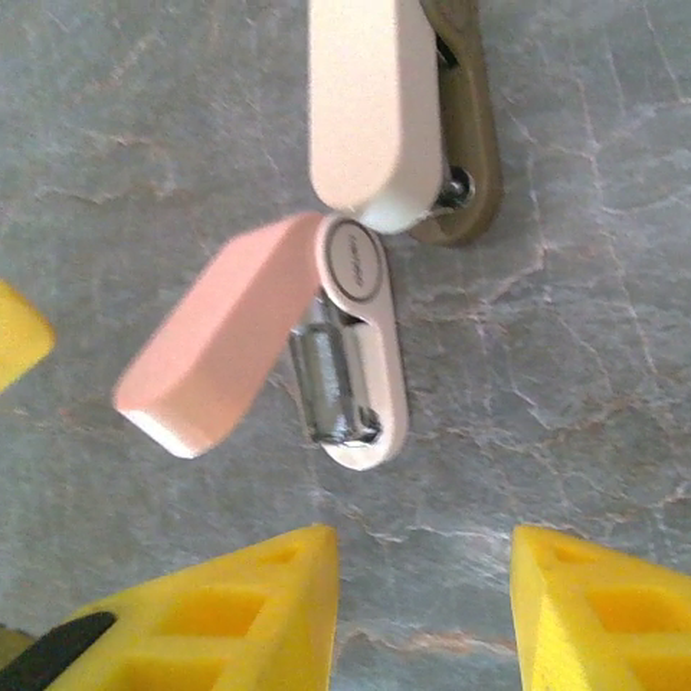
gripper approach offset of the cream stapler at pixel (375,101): 1.7 in
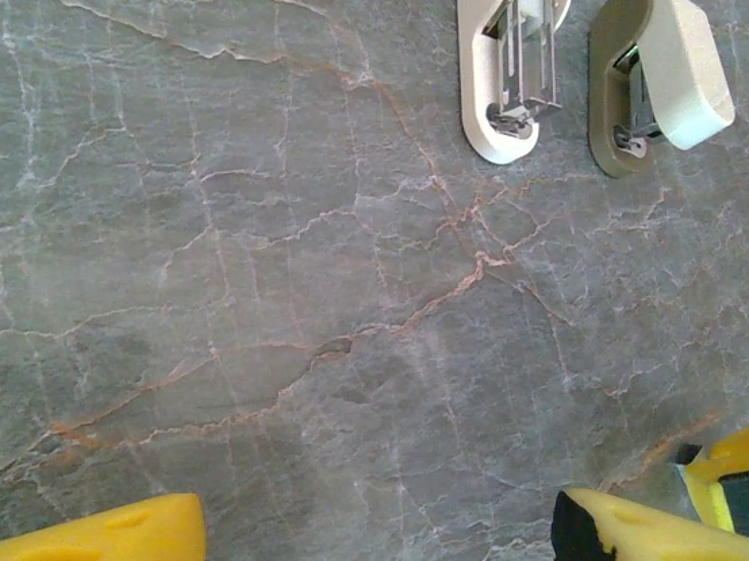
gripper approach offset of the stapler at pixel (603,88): 5.9 in
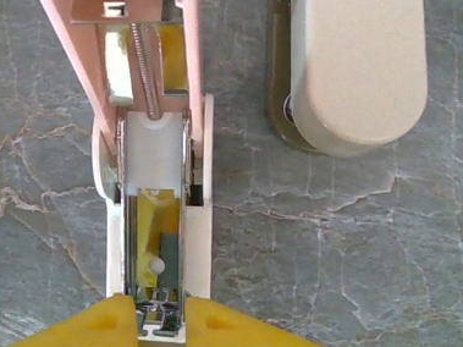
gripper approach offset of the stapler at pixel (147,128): 1.2 in
